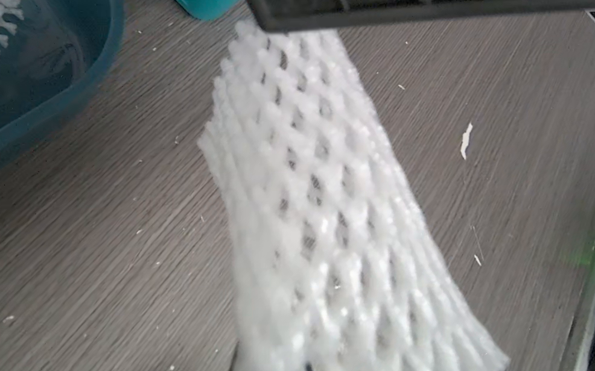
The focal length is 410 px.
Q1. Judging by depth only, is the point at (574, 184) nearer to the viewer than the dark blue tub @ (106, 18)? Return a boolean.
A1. false

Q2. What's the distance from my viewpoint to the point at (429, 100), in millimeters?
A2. 350 millimeters

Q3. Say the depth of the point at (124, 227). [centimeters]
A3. 22.5 centimeters

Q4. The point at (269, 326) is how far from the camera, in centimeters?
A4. 8.0 centimeters

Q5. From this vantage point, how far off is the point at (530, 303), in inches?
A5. 14.0 inches

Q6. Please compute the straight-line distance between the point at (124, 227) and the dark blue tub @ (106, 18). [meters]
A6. 0.107 meters

